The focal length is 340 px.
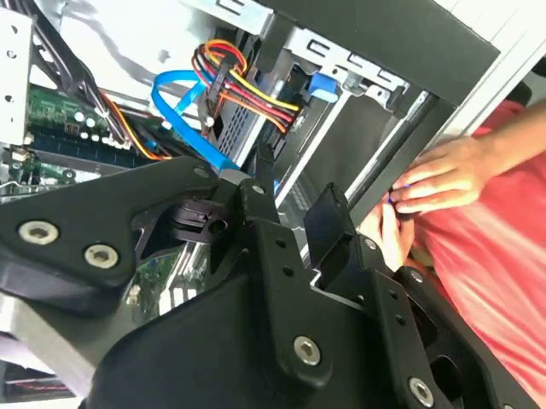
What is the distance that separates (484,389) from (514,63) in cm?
48.6

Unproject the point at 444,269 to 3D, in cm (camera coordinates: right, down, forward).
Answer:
(36.6, 14.2, 71.4)

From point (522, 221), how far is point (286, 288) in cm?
66.6

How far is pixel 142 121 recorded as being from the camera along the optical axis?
282 mm

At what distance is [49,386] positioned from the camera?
320mm

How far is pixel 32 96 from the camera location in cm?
28.2

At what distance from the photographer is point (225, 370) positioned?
0.198ft

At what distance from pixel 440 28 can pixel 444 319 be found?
14.6 centimetres

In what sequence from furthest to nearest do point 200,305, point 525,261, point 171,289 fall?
point 525,261 > point 171,289 > point 200,305

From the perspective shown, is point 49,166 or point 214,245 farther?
point 49,166

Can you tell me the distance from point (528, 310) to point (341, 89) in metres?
0.637

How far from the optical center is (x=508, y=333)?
0.638m

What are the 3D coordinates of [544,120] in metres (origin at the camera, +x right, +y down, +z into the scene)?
(0.407, -0.123, 0.498)

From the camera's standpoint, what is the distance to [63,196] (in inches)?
2.86

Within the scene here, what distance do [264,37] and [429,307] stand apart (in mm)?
131

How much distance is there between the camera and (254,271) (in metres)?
0.081

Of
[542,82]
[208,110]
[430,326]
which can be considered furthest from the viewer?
[542,82]

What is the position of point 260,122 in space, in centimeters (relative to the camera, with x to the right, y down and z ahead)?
(-0.7, -5.0, 20.8)

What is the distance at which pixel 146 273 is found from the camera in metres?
0.464

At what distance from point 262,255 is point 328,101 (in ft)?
0.452

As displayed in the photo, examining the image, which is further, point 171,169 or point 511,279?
point 511,279

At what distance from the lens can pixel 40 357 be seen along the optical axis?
6.3 centimetres

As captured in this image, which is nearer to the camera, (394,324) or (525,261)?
(394,324)
